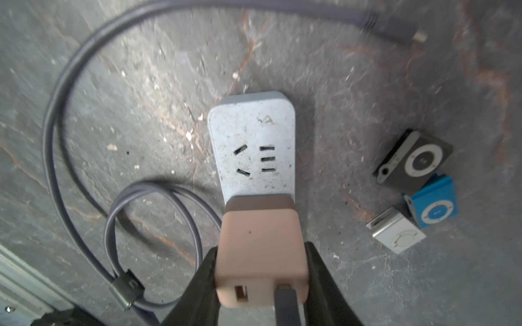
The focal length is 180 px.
tip-to-white power strip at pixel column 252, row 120 offset:
Left by 0 cm, up by 6 cm, forward by 3 cm.
